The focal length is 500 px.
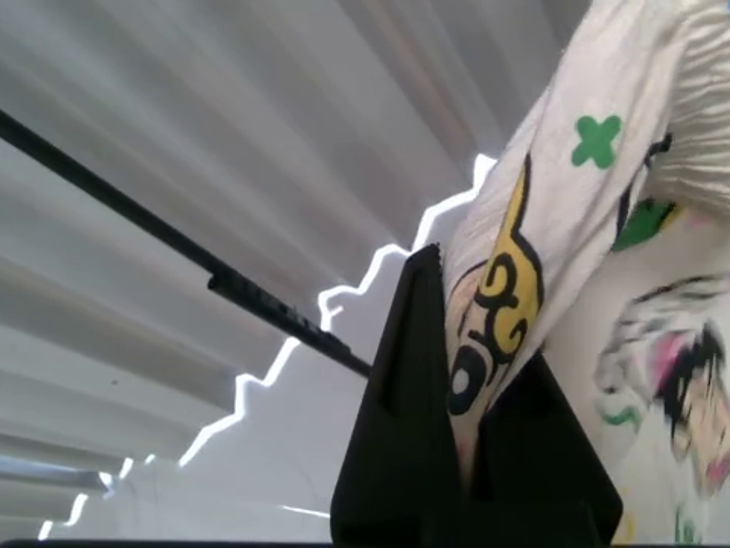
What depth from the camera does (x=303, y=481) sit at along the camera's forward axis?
4.128 ft

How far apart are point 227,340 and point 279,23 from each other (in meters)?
0.855

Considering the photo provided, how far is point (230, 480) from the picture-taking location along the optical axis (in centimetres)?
136.4

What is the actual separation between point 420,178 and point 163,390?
924 mm

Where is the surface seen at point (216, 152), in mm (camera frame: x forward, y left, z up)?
(1033, 299, 245)

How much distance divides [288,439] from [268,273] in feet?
1.452

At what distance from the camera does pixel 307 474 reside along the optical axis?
4.131 feet

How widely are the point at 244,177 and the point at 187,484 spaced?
0.900 meters

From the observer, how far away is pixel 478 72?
1.128 metres

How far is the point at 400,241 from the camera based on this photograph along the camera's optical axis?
1.445 m

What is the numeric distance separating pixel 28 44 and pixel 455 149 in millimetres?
902

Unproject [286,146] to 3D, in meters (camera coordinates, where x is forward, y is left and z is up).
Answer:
(1.091, 0.168, 0.274)

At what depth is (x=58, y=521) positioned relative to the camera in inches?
62.79

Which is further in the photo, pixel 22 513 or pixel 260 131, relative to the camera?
pixel 22 513

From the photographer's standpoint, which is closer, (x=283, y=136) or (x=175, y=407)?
(x=283, y=136)

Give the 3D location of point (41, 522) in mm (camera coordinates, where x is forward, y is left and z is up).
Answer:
(1587, 990, -766)

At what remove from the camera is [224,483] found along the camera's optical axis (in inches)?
54.03

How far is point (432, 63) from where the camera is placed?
1.079 metres

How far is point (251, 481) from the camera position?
1.330 m

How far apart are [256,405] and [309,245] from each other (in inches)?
19.21
